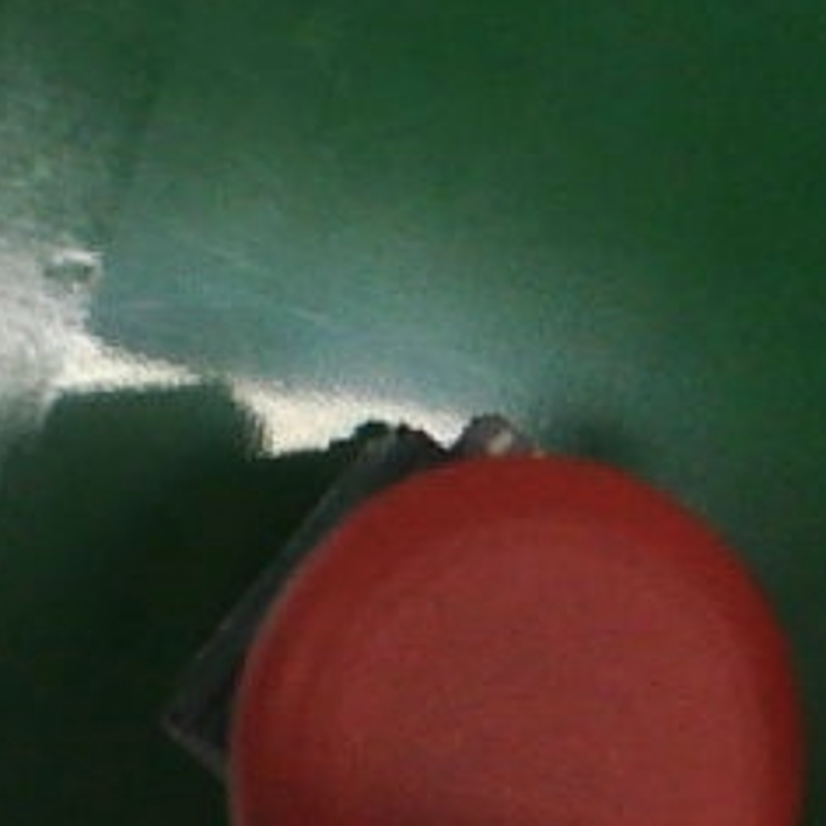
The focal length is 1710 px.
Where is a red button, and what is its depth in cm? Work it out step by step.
Position in the image: (519, 775)
Edge pixels: (232, 766), (799, 766)
Size in the image = 799 - 232 = 567 px
Real size ≈ 4.0 cm
Depth = focal length * real size / size in the image = 1710 * 4.0 / 567 = 12.1 cm
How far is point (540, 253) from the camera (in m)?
0.195
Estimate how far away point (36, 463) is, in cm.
18.2
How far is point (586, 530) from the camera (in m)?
0.121
